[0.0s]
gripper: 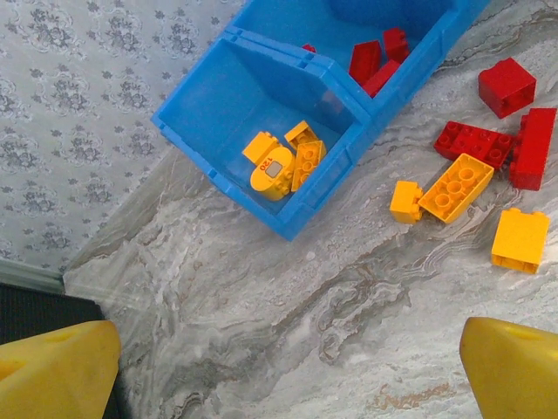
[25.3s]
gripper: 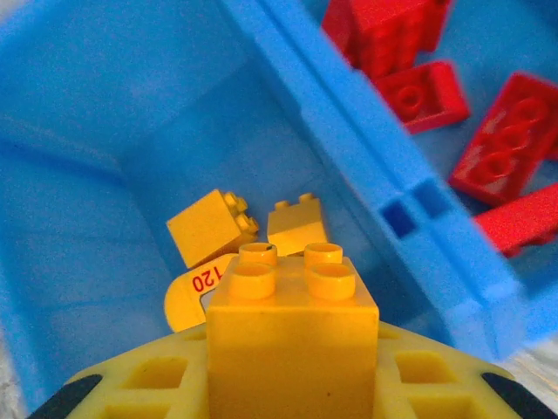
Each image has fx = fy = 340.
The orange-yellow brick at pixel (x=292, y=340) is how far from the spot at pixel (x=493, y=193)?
My estimate is 15.6 cm.
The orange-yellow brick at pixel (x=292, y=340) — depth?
Roughly 6.0 cm.
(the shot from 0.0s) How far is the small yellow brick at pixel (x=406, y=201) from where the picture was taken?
Approximately 32.0 cm.
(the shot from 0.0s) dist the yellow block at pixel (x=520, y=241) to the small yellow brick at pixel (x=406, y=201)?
9.5 cm or so.
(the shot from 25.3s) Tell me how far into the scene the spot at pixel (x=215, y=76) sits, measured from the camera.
The camera is 23.2 cm from the spot at pixel (x=215, y=76).
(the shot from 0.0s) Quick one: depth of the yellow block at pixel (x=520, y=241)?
26.1 cm from the camera.
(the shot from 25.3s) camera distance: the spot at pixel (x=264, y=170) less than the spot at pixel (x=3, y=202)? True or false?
false
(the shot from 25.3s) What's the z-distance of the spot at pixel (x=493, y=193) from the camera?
Close to 17.1 cm.
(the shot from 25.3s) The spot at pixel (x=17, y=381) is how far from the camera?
12.3 cm from the camera.
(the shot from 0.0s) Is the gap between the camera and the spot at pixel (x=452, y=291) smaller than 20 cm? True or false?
false
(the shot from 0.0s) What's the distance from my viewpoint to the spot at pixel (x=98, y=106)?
The depth is 51.9 cm.
